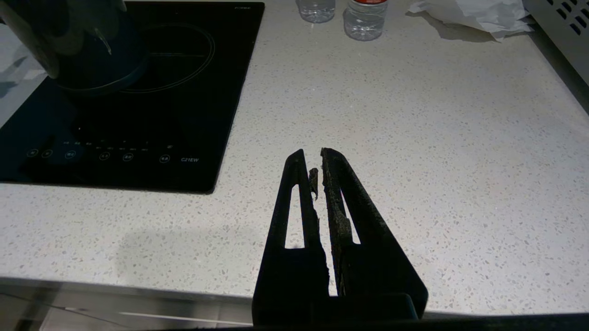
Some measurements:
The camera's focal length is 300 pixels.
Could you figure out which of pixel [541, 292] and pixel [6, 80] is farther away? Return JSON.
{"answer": "pixel [6, 80]"}
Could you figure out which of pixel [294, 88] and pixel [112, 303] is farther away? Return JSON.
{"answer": "pixel [294, 88]"}
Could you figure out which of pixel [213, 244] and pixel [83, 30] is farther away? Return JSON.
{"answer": "pixel [83, 30]"}
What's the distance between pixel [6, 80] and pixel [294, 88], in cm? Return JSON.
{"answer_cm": 44.8}
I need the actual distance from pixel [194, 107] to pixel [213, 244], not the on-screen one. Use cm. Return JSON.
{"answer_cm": 20.6}
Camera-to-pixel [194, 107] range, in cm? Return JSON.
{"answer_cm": 41.7}
